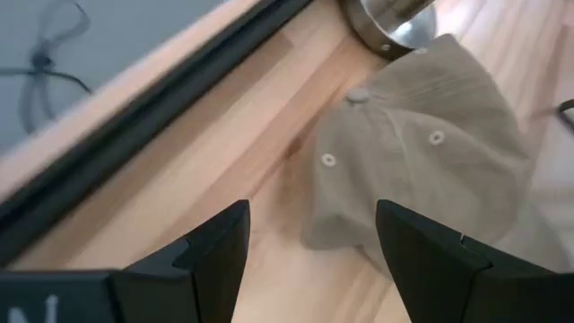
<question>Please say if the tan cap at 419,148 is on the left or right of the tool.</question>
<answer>Right</answer>
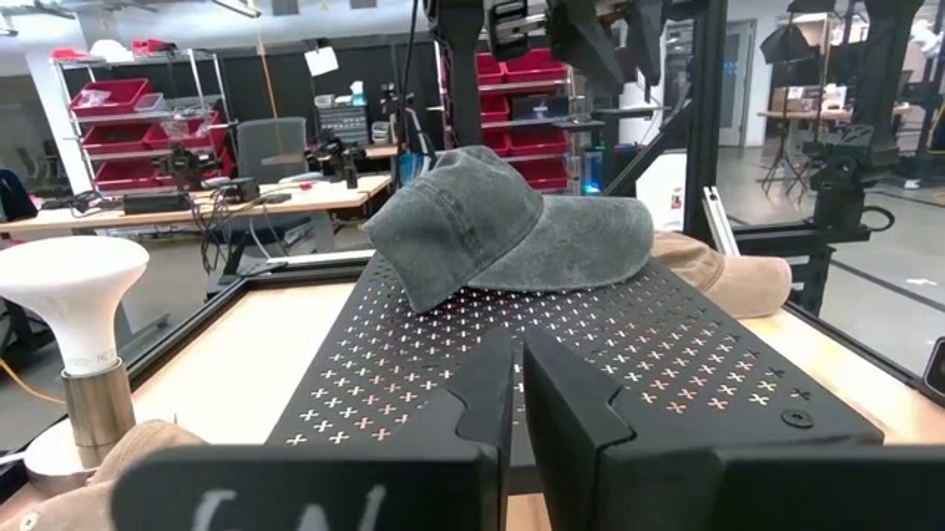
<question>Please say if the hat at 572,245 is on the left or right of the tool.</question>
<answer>Right</answer>
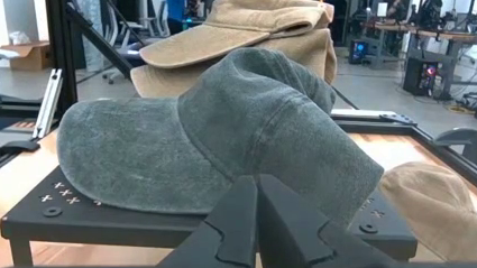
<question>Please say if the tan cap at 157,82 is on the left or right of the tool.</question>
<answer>Left</answer>
